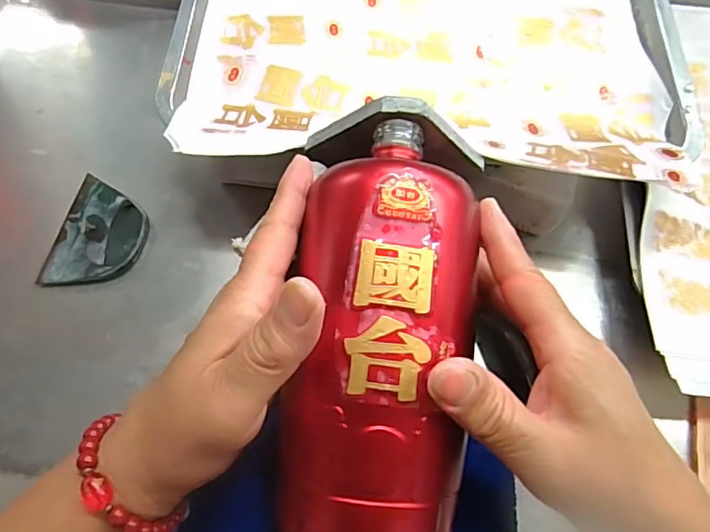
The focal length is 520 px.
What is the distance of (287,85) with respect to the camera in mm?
355

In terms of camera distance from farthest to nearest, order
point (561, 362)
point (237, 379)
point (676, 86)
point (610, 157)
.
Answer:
point (676, 86) > point (610, 157) > point (561, 362) > point (237, 379)

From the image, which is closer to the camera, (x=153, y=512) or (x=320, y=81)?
(x=153, y=512)

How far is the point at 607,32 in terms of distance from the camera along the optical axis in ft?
1.267

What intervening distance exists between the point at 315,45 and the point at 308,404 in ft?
0.877

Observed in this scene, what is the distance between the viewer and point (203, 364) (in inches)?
7.78

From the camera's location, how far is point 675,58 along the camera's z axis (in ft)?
1.189

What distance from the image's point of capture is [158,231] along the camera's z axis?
36.3cm

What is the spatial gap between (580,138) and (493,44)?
0.097m

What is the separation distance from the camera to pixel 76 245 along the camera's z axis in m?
0.350

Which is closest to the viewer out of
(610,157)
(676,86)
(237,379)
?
(237,379)

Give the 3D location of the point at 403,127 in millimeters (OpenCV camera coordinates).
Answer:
(23, -69, 259)

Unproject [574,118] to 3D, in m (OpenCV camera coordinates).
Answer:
(0.146, -0.099, 0.354)

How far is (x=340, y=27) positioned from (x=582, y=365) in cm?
29.4

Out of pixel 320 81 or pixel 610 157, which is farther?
pixel 320 81

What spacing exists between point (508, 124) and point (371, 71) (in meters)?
0.100

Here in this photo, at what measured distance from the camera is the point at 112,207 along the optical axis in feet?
1.187

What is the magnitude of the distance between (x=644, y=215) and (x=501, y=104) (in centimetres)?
12.0

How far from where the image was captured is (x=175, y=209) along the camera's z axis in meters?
0.368

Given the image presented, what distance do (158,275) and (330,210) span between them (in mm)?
176

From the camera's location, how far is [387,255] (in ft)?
0.689

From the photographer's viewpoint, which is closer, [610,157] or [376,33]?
[610,157]

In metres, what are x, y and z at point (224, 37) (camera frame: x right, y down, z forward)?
(-0.094, -0.164, 0.365)
